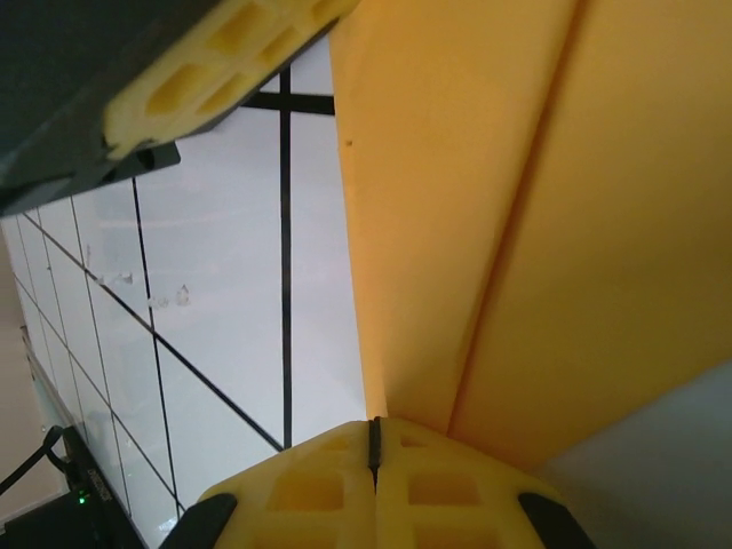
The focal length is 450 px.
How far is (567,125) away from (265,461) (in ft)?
0.220

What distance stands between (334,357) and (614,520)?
0.208 ft

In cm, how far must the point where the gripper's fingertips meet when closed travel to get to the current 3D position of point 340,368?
2.1

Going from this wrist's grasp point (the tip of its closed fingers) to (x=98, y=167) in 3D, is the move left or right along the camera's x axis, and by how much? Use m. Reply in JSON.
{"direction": "left", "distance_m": 0.039}

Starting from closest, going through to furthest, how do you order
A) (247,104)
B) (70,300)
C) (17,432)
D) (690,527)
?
(690,527) → (247,104) → (70,300) → (17,432)

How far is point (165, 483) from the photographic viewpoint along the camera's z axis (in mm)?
248

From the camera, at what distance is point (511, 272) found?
0.070m

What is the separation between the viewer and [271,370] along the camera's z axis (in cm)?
13.2

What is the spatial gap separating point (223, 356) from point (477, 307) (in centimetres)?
10.4

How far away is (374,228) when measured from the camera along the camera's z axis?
8.7 cm

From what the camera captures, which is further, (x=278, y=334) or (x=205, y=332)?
(x=205, y=332)

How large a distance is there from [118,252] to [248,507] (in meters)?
0.185

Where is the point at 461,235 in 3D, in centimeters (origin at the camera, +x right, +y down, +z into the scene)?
(1.6, -0.7, 7.4)

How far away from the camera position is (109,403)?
11.88 inches

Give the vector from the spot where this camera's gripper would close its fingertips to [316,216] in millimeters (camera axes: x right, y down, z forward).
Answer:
(-13, -48, 8)

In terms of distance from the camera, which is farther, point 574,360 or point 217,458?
point 217,458

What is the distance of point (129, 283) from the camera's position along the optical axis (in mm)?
208

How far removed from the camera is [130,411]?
26.5 cm

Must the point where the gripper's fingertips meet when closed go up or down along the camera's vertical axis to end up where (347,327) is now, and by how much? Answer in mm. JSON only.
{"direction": "up", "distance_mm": 24}

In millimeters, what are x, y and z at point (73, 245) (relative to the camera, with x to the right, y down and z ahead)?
(-177, -21, 271)

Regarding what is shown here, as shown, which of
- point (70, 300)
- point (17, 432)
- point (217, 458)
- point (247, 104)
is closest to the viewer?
point (247, 104)

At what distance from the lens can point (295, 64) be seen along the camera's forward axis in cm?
9.4

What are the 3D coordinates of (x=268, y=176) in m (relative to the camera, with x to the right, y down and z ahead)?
(-0.024, -0.025, 0.110)

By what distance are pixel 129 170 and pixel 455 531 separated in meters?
0.094

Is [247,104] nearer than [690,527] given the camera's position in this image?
No

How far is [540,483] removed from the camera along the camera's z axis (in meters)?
0.065
